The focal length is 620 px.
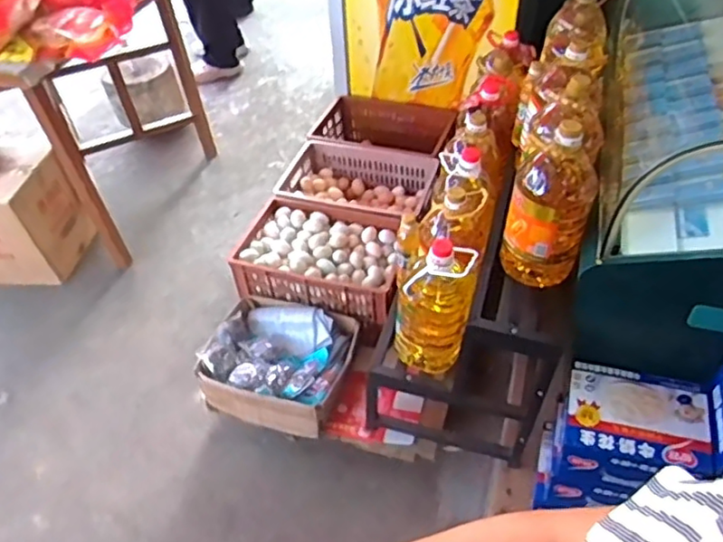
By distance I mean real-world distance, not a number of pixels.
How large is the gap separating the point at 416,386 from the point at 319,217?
2.202ft

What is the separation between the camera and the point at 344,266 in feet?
5.66

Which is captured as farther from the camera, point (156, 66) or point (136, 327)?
point (156, 66)

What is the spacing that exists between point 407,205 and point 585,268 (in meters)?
0.96

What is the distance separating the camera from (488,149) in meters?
1.53

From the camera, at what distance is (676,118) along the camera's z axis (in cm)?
129.0

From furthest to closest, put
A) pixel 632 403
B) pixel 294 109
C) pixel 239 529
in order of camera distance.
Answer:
pixel 294 109 > pixel 239 529 > pixel 632 403

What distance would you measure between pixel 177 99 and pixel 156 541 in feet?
5.85

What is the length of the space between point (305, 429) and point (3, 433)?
0.85 m

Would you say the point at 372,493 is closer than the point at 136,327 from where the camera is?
Yes

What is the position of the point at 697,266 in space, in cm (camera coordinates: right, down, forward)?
(60.3, -0.8, 105.8)

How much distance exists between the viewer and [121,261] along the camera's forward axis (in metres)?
2.18

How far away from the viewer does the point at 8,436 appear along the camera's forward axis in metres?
1.76

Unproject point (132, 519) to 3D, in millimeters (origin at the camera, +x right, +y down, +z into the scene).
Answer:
(-550, 606, 1572)

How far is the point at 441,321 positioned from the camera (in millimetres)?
1244

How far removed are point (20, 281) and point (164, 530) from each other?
1038 mm

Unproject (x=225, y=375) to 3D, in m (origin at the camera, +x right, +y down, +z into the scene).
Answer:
(-0.335, 0.262, 1.601)

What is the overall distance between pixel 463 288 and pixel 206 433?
0.85 metres

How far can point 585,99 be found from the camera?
3.905ft

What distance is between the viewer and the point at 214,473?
1.64 m

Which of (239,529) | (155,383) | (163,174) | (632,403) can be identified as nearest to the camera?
(632,403)

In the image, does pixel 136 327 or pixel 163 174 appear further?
pixel 163 174

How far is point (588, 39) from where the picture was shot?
4.419ft
